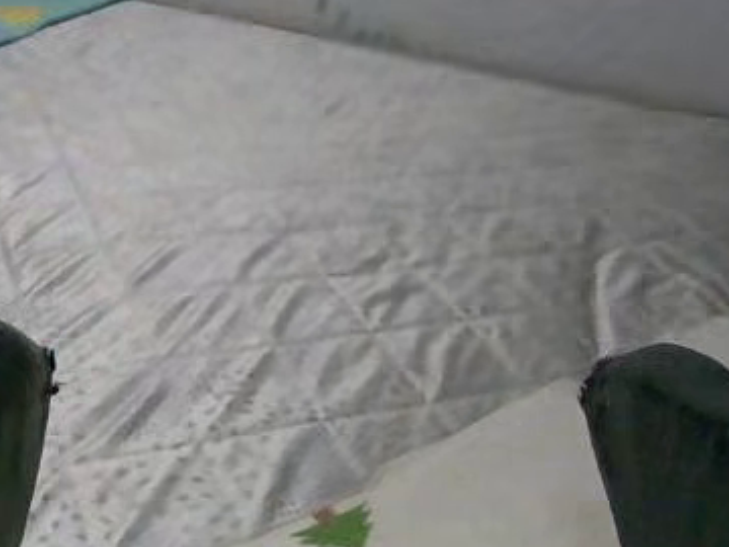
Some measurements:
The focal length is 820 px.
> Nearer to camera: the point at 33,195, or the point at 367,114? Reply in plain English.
The point at 33,195 is closer.
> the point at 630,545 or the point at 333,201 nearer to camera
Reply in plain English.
The point at 630,545 is closest.
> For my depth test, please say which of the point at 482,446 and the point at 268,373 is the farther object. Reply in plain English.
The point at 268,373, it's more distant.
